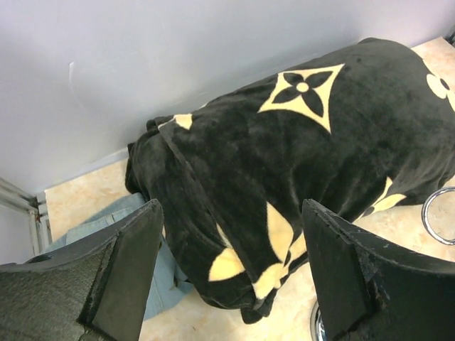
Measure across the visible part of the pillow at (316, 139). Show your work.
Real span ≈ 52.3 cm
Edges: (169, 246), (424, 63)
Span in the image = √((424 − 169)² + (246 − 63)²) = 314 px
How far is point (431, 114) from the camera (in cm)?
43.3
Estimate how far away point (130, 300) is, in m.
0.102
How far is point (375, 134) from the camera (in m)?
0.414
